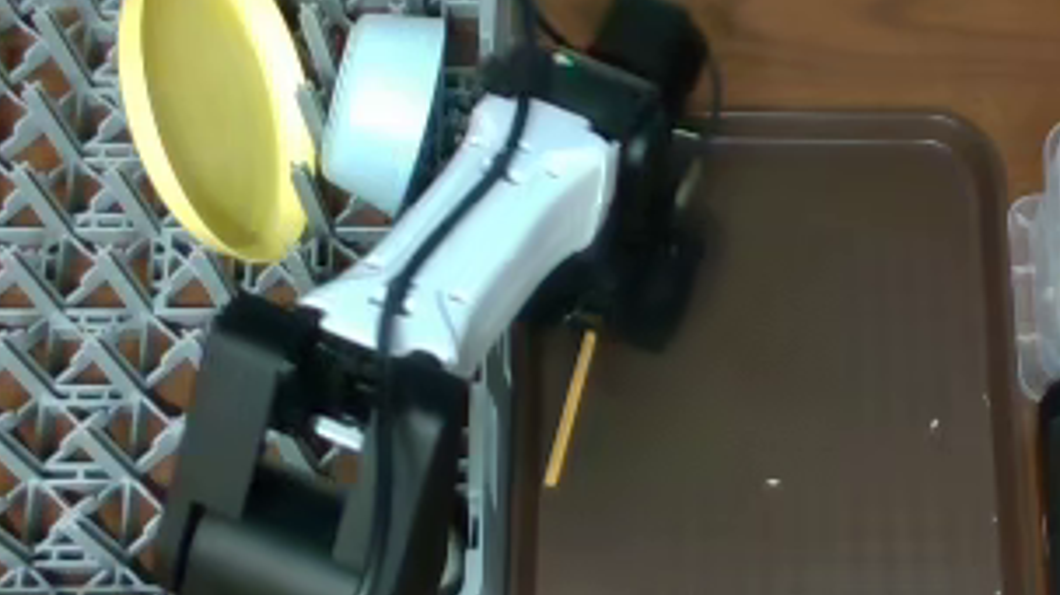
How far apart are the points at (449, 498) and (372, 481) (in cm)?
4.6
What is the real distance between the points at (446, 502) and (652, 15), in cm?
31.0
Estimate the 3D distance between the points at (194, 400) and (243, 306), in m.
0.037
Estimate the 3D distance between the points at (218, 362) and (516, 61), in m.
0.229
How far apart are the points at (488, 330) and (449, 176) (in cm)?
6.7
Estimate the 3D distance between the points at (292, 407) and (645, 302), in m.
0.312
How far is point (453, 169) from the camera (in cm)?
64.8
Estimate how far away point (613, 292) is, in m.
0.858
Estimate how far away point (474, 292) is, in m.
0.599
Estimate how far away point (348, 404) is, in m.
0.583
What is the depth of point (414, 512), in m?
0.550
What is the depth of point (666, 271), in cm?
87.4
